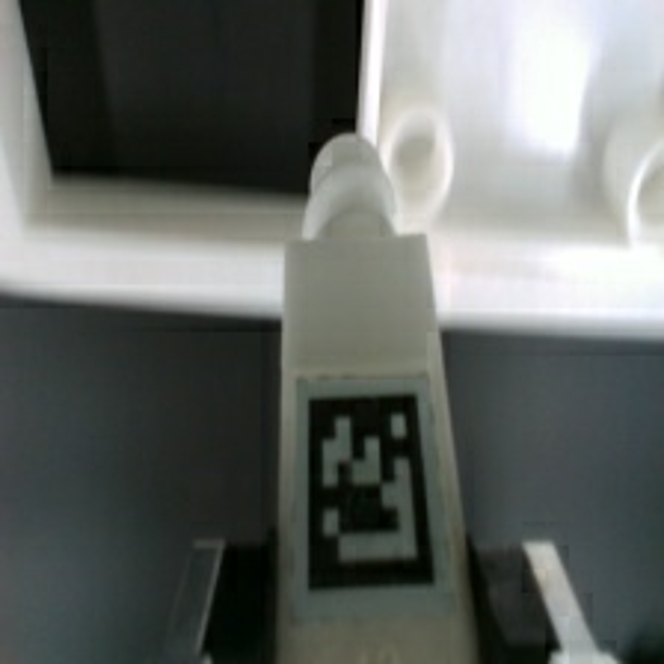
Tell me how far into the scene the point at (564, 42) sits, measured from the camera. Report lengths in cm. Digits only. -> 21.3
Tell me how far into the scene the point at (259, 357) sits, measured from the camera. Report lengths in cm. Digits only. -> 27.6
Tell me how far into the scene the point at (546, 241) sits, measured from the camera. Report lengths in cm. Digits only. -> 22.6
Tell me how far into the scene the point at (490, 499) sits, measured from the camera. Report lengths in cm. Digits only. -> 32.4
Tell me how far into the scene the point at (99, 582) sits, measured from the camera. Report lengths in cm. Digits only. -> 33.3
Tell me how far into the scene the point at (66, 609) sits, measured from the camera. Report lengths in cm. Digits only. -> 34.0
